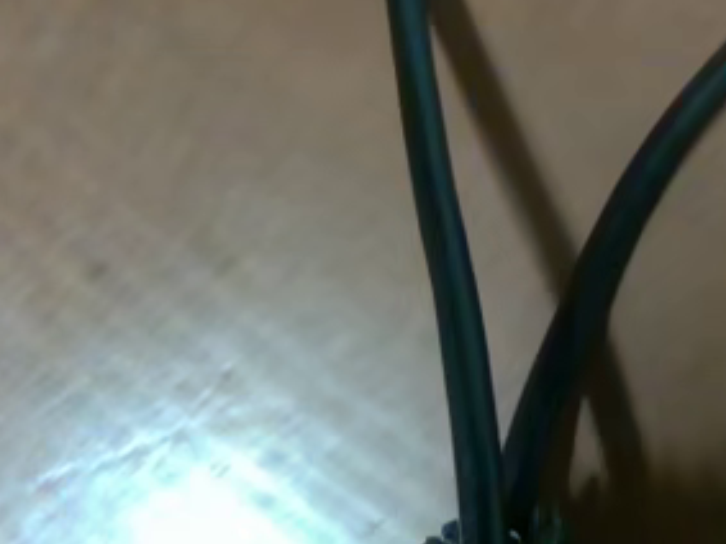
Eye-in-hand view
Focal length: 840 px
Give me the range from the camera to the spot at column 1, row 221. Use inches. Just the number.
4.8

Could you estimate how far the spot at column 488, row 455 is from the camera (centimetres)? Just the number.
9.4

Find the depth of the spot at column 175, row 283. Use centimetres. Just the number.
11.4

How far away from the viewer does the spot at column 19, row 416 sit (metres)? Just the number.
0.117

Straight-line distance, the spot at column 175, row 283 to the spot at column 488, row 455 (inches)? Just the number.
1.9

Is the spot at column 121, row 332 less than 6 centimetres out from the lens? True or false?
false

